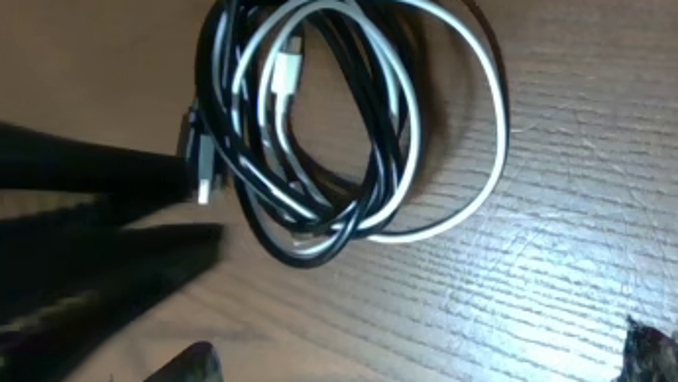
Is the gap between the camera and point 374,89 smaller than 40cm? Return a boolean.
True

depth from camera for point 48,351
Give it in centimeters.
15.0cm.

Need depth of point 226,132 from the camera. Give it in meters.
0.253m.

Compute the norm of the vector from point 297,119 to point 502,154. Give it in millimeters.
89mm.

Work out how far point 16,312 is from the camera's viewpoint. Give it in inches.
5.5in.

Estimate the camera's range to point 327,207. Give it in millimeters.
256mm.

